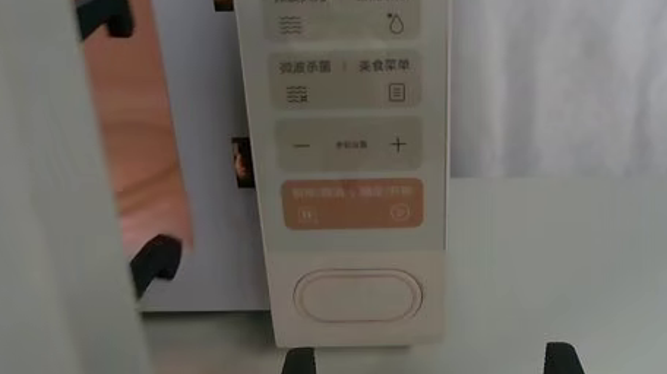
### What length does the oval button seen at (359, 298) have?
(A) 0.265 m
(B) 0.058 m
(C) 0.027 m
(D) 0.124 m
(B) 0.058 m

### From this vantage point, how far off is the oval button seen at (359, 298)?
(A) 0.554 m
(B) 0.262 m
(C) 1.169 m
(B) 0.262 m

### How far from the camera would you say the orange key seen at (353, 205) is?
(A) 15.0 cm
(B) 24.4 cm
(B) 24.4 cm

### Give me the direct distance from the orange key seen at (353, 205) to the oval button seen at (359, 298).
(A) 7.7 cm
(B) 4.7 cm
(B) 4.7 cm

